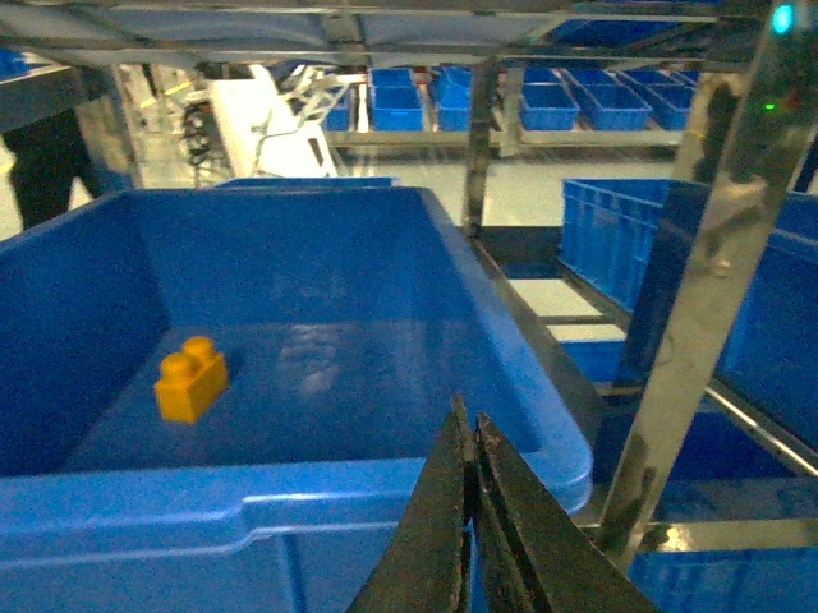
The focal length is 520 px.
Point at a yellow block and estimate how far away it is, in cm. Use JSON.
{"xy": [189, 378], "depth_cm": 45.9}
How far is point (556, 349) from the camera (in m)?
0.539
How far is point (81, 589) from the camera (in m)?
0.171
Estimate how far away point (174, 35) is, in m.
0.573
